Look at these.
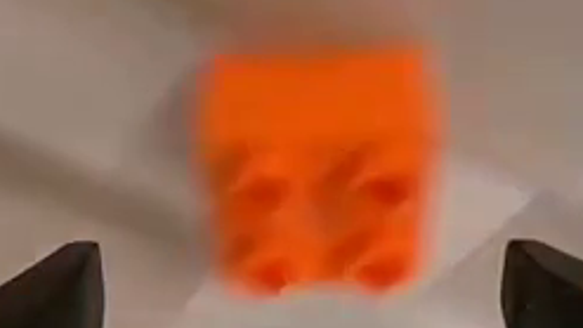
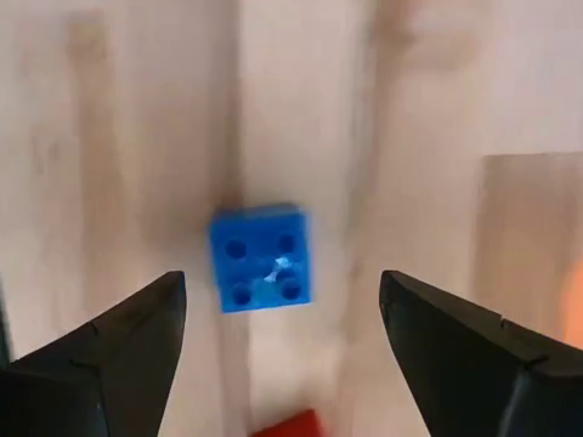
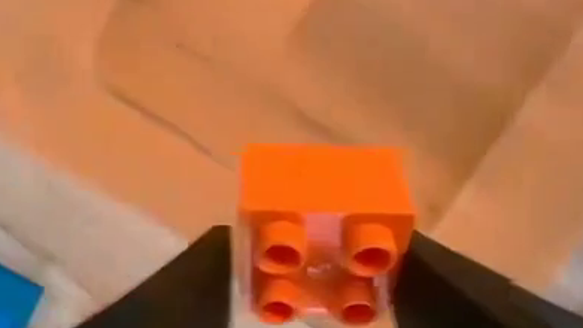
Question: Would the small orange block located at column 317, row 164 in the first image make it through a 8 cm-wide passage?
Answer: yes

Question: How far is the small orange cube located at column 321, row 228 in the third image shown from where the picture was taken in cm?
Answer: Looks like 8.5 cm.

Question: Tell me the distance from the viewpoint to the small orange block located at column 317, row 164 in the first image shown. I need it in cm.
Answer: Somewhere near 11.0 cm.

